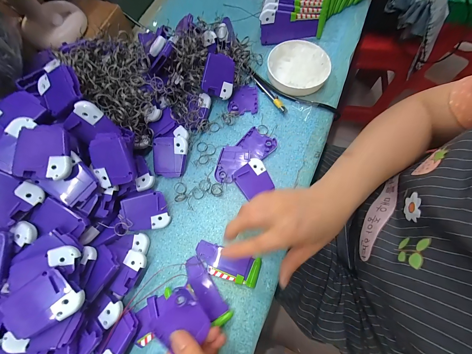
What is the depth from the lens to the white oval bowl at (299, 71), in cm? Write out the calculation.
Opposite edges: (267, 68), (331, 68)
Physical size across the view ~ 11.4 cm
Size in the image = 331 - 267 = 64 px
Focal length ~ 210 px
Distance from the camera = focal length * physical size / size in the image = 210 * 11.4 / 64 = 37.4 cm
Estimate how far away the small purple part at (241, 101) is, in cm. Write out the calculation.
Opposite edges: (227, 105), (258, 105)
Physical size across the view ~ 5.5 cm
Size in the image = 258 - 227 = 31 px
Distance from the camera = focal length * physical size / size in the image = 210 * 5.5 / 31 = 37.3 cm
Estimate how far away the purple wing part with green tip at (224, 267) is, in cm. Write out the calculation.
Opposite edges: (195, 251), (259, 271)
Physical size across the view ~ 9.1 cm
Size in the image = sqrt((259 - 195)**2 + (271 - 251)**2) = 67 px
Distance from the camera = focal length * physical size / size in the image = 210 * 9.1 / 67 = 28.5 cm
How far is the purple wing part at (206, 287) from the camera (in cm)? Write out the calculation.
Opposite edges: (186, 260), (225, 323)
Physical size across the view ~ 9.7 cm
Size in the image = sqrt((225 - 186)**2 + (323 - 260)**2) = 74 px
Distance from the camera = focal length * physical size / size in the image = 210 * 9.7 / 74 = 27.5 cm
